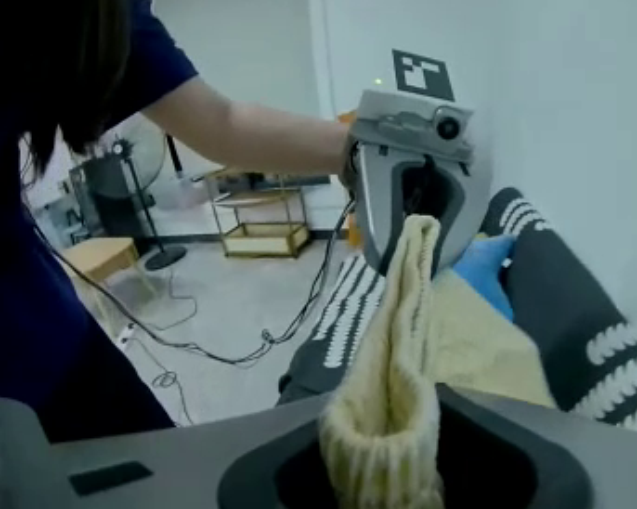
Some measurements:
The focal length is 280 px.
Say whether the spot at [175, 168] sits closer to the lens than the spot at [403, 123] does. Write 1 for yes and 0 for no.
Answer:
0
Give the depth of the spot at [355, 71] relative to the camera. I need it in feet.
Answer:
5.1
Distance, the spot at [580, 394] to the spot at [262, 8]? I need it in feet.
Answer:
8.0
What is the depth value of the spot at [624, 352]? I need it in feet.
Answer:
0.7
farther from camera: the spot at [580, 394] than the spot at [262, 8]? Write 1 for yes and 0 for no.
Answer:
0
